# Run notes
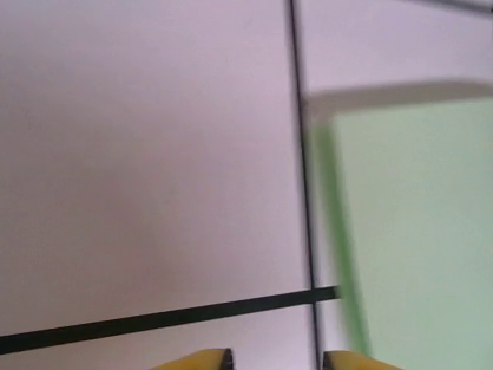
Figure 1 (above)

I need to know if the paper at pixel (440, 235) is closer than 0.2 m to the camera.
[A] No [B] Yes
B
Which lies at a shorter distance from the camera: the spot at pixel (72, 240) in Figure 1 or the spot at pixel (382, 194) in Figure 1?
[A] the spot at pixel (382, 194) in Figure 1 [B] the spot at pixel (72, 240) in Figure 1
B
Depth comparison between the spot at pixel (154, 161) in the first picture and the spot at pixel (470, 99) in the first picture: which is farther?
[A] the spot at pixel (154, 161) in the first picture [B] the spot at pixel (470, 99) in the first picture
B
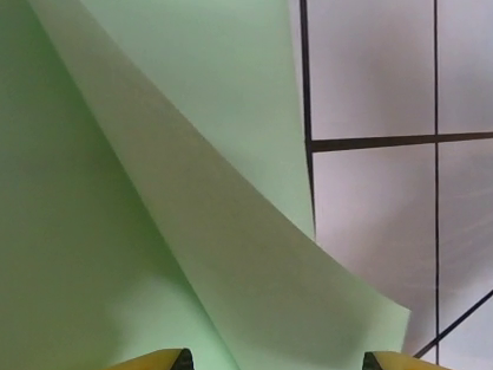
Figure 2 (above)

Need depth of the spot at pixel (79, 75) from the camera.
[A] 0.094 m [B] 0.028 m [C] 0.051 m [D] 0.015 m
A
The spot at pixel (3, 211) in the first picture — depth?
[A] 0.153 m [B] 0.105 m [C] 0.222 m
B
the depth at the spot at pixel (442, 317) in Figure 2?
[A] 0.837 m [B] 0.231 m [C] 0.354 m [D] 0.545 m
B
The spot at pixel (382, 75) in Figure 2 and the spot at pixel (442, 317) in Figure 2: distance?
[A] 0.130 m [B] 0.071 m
A
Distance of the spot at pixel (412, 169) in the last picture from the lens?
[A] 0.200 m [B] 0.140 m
A
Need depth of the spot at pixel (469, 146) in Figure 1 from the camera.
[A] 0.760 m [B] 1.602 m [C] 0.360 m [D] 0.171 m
D
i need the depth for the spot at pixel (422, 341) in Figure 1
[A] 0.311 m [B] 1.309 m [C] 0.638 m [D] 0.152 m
D
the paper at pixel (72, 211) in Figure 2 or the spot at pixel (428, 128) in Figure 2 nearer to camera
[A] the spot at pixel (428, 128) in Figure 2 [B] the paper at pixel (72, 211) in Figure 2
B
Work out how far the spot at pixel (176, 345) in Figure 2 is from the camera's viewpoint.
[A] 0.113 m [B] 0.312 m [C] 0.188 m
A
